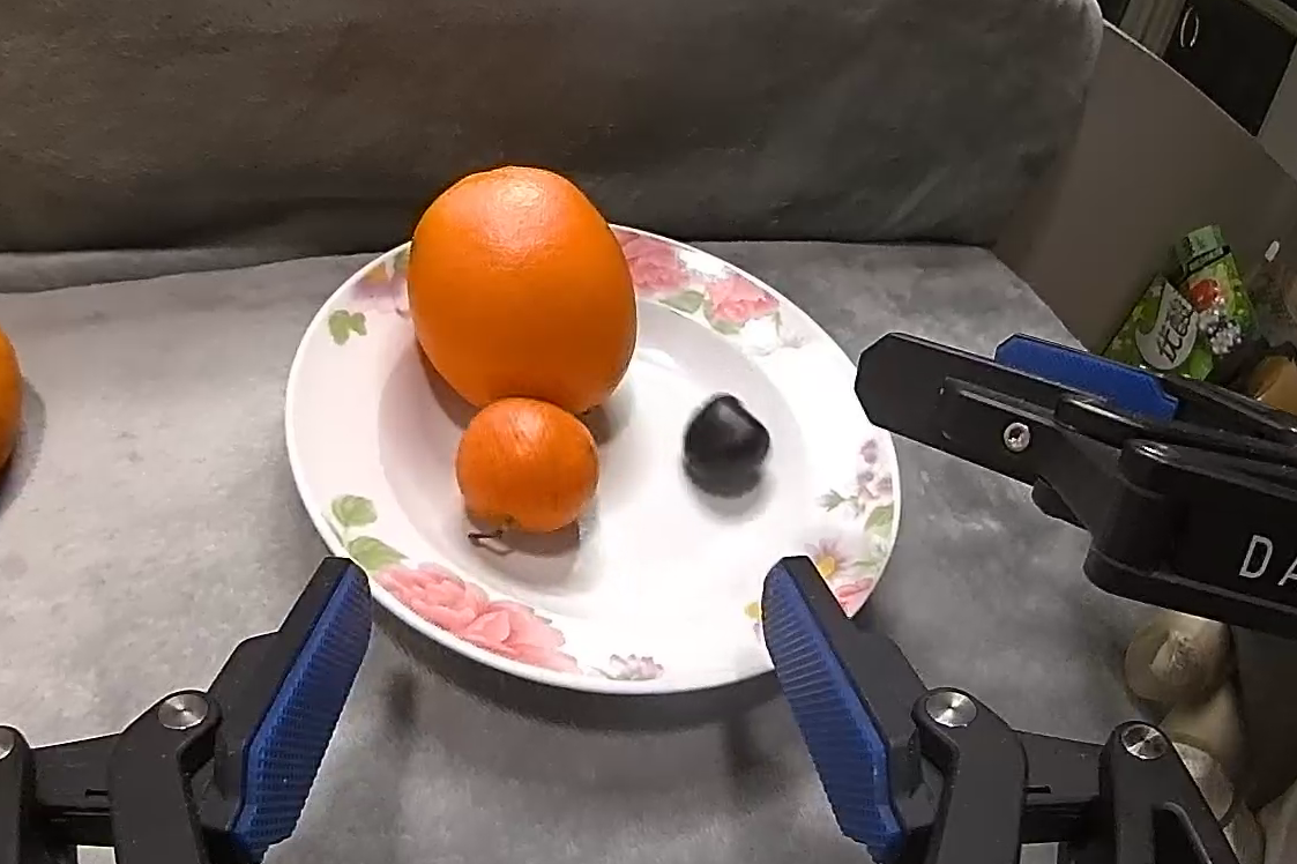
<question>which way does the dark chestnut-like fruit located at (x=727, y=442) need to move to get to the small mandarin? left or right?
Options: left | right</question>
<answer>left</answer>
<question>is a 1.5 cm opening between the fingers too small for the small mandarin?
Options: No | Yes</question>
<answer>Yes</answer>
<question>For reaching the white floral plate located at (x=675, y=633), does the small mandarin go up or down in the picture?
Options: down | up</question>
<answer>down</answer>
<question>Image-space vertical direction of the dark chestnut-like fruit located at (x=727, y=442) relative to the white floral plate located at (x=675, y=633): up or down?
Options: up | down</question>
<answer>up</answer>
